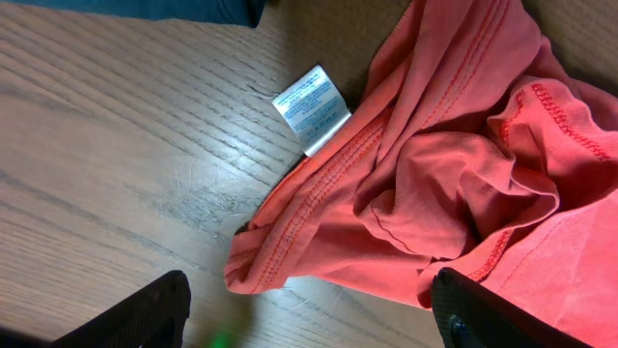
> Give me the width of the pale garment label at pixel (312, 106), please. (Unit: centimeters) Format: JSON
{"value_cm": 3.2}
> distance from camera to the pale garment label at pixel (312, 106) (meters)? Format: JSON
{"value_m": 0.169}
